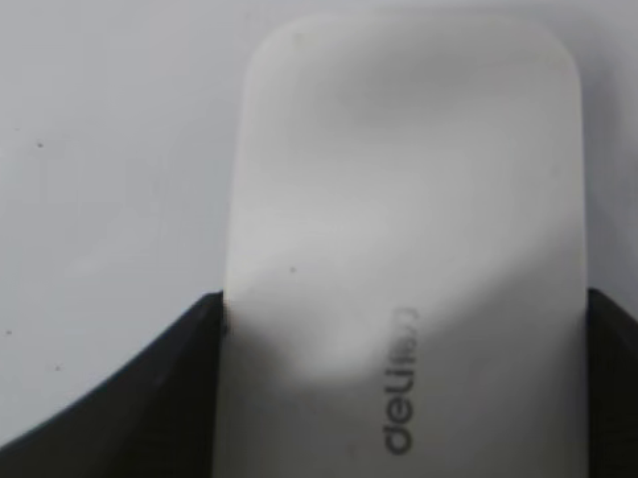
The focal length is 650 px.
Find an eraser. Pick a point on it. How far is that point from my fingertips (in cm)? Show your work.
Where the fingertips would meet: pixel (399, 335), depth ≈ 12.1 cm
Eraser: pixel (406, 264), depth ≈ 10.8 cm
Ahead = object depth - fingertip depth = 10.8 - 12.1 = -1.3 cm
Right of the fingertips ≈ 0.1 cm
Down from the fingertips ≈ -1.4 cm
Total distance = √(ahead² + right² + down²) = √((-1.3)² + 0.1² + (-1.4)²) = 1.9 cm
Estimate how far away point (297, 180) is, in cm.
11.2
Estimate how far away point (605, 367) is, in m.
0.099
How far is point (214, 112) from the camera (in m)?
0.161
